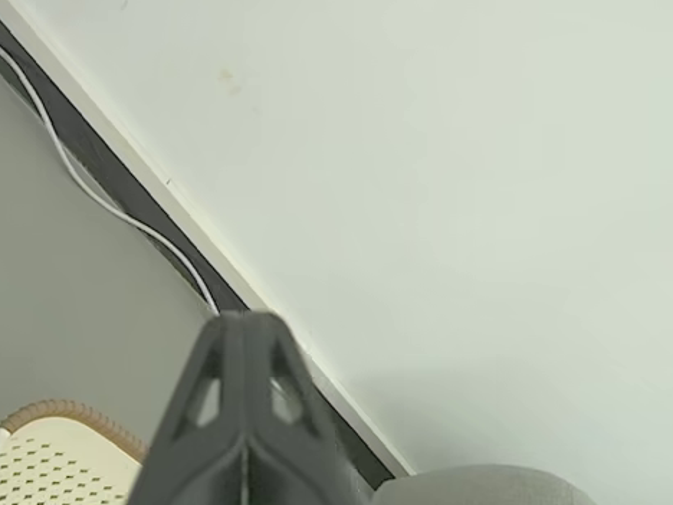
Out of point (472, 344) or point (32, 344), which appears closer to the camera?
point (32, 344)

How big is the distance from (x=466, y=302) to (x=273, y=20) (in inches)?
13.69

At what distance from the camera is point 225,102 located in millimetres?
647

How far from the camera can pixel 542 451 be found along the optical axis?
878 millimetres

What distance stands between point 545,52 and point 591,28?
1.40 inches

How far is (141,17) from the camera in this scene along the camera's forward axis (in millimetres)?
604

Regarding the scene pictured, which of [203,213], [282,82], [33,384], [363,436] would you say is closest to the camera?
[33,384]

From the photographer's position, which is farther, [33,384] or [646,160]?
[646,160]

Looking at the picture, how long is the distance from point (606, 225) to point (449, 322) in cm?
18.4

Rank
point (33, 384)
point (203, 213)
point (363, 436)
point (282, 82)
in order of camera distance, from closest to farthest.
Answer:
point (33, 384) < point (282, 82) < point (203, 213) < point (363, 436)

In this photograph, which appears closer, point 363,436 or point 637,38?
point 637,38

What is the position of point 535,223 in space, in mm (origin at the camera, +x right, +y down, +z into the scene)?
(181, -25, 693)

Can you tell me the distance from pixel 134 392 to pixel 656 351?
0.528m

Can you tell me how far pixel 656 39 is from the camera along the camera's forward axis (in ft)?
1.901

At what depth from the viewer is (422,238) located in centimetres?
71.7

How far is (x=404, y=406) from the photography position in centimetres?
86.6

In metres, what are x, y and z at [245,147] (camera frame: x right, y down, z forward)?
(-0.088, -0.100, 0.674)

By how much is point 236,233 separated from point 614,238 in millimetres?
359

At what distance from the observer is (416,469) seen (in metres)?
0.932

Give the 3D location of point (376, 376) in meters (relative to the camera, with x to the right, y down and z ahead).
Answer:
(0.045, 0.147, 0.842)

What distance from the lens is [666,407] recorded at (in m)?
0.810

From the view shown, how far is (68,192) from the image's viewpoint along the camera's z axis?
65.8 cm

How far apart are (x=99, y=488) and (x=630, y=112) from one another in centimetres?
50.6
